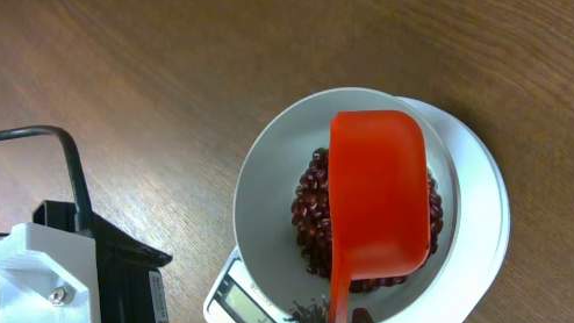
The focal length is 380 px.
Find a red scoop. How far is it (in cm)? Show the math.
Location: (375, 189)
Opposite edges: (331, 225), (430, 225)
Size in pixels = 430 - 331 = 99 px
Real size ≈ 2.6 cm
Distance from the camera = focal length × real size / size in pixels = 380 × 2.6 / 99 = 10.0 cm
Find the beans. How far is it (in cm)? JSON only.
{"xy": [310, 231], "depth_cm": 23.1}
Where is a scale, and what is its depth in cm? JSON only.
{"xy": [480, 213], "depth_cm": 20.4}
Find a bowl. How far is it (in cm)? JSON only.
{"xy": [266, 179], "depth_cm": 22.2}
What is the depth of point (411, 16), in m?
0.277
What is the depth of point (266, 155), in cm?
21.4
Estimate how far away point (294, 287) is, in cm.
21.1
